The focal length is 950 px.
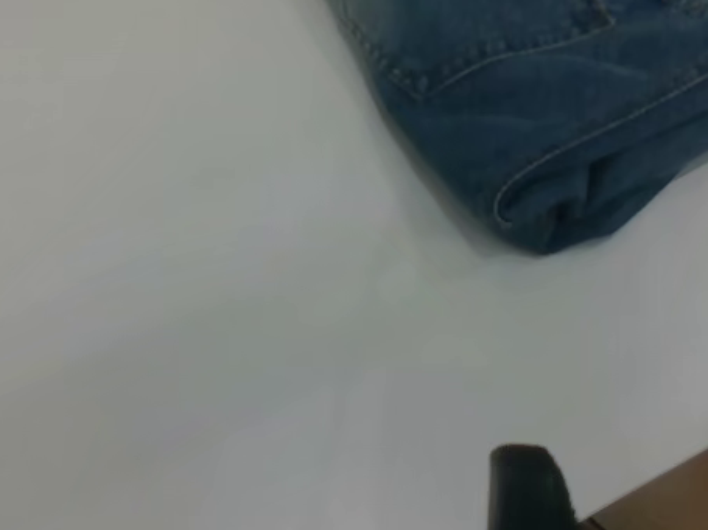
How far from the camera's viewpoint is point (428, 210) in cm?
46.8

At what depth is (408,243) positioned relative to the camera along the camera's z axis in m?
0.459

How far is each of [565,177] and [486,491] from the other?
0.481 feet

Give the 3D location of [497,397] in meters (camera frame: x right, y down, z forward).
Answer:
(0.065, 0.060, 0.430)

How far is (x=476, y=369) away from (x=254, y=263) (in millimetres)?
115

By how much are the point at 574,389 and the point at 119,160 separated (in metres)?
0.242

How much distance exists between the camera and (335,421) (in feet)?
1.371

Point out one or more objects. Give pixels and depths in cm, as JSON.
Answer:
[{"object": "pants", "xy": [598, 59], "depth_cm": 45.8}]

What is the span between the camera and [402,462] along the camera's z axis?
41.3 centimetres

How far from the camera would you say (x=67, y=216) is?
45.2 centimetres

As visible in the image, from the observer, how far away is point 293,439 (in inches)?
16.27

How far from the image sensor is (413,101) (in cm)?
46.7

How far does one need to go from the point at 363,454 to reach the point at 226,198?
141 mm

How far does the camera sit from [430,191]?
1.552 ft

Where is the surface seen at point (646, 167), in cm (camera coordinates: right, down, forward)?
(14.0, -4.7, 45.6)
